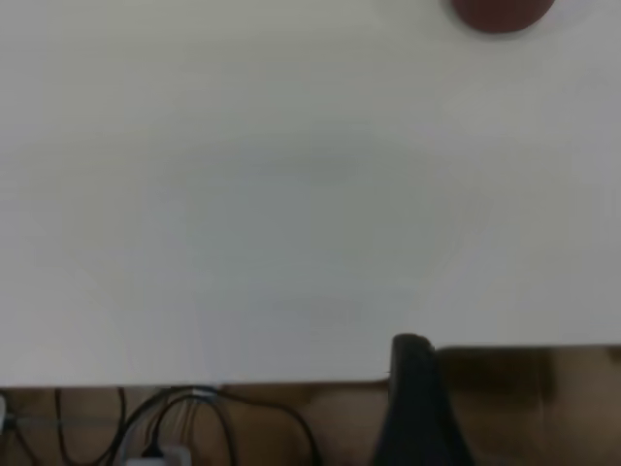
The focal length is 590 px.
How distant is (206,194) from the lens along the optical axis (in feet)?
1.603

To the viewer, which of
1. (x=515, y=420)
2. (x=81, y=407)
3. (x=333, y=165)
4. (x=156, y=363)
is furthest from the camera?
(x=81, y=407)

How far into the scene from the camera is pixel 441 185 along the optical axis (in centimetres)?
48.9

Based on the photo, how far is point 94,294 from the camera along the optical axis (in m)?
0.470

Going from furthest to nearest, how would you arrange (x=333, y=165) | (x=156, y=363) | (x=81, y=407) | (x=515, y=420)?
(x=81, y=407), (x=515, y=420), (x=333, y=165), (x=156, y=363)

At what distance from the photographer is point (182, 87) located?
51.2 cm

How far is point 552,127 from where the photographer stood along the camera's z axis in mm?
501

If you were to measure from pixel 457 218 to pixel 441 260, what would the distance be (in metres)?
0.037

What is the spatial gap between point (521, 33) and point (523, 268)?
20.9cm

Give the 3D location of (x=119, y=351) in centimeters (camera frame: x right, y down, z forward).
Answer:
(-15.1, 8.6, 45.9)

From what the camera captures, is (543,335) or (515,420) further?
(515,420)

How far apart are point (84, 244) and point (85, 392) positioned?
3.290 feet

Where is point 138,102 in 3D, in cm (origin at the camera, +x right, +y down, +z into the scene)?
(-15.2, -11.7, 50.9)

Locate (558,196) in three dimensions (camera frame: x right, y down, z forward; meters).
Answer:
(0.196, -0.035, 0.486)

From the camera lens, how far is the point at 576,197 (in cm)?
48.6

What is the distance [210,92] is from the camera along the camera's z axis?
511 mm

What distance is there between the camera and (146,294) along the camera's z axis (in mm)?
470

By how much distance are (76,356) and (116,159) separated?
162mm

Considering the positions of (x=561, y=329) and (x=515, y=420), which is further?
(x=515, y=420)

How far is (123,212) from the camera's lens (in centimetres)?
48.5

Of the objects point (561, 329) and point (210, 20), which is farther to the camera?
point (210, 20)

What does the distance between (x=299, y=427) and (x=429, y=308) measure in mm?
939

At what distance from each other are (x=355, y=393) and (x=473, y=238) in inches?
36.21
